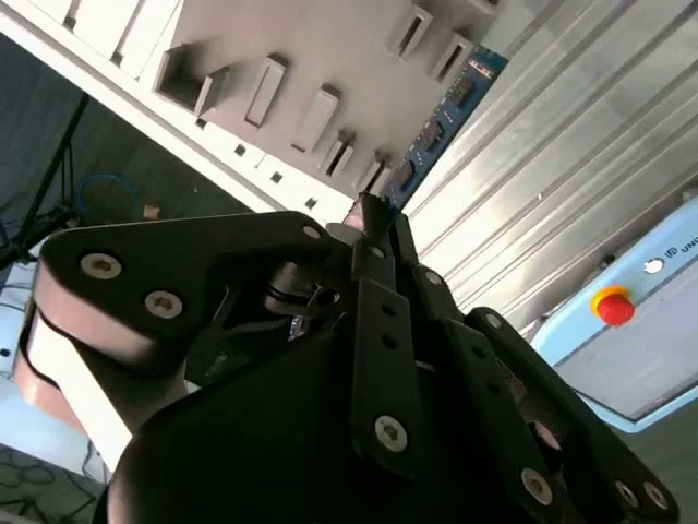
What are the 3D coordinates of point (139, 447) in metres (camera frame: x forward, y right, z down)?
(0.057, -0.028, 0.025)

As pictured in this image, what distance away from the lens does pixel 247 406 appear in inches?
2.68

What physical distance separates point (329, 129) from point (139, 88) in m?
0.093

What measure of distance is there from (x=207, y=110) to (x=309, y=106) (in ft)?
0.153

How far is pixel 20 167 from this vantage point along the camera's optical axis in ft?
3.748

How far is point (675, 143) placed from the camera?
0.212 metres

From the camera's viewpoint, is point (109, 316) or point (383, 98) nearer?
point (109, 316)

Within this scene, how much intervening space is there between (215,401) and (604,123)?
0.221m

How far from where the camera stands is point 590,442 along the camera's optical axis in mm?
91

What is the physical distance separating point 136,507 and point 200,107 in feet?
0.571

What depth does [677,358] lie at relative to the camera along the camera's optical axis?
290mm

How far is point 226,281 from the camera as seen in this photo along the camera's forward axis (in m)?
0.098

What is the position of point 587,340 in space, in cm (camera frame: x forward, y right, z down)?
(28.4, 15.8, 5.4)

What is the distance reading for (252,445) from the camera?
63 mm

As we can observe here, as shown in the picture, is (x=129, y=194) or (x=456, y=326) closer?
(x=456, y=326)

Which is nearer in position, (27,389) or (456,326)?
(27,389)

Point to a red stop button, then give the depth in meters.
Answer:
[613, 306], 0.256 meters

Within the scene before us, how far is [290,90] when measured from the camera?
19.9 centimetres
